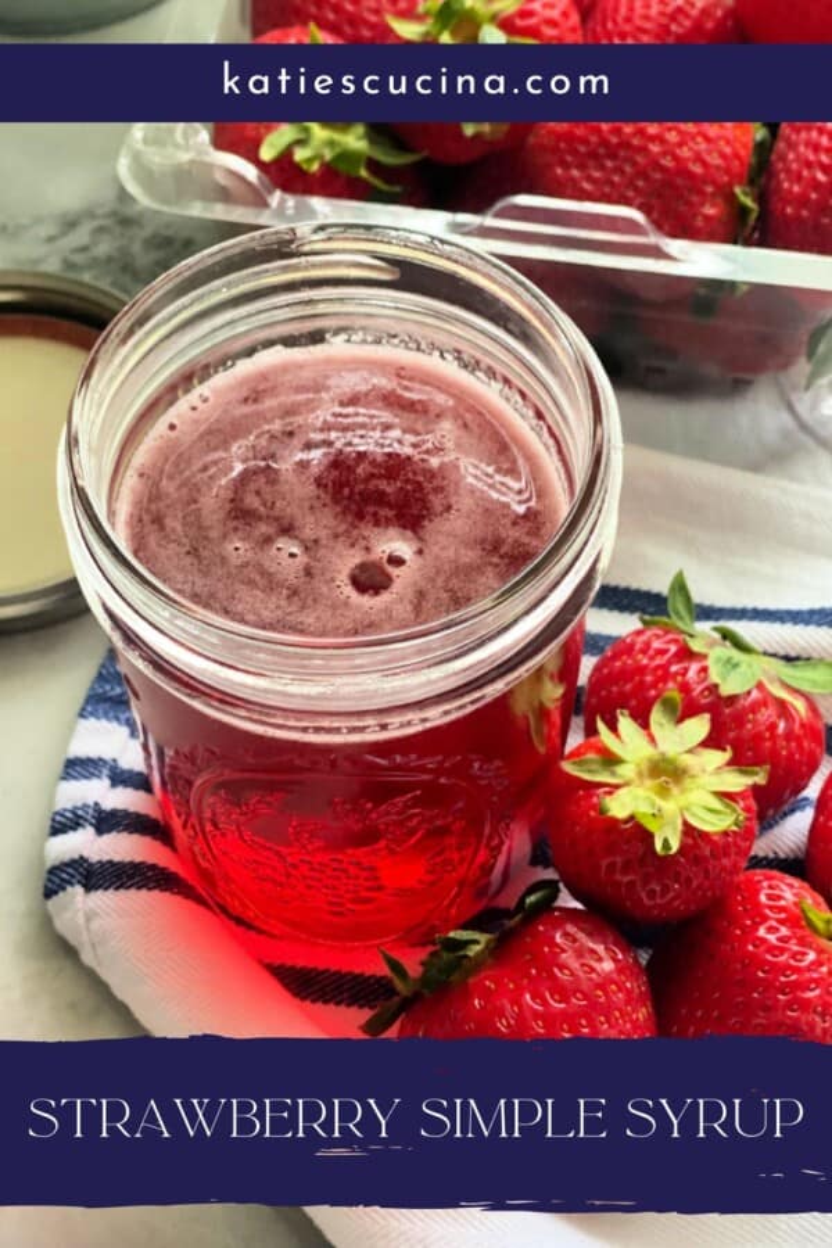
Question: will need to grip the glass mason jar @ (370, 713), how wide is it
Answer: 7.7 cm

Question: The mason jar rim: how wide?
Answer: 7.9 cm

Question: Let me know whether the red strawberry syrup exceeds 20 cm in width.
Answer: No

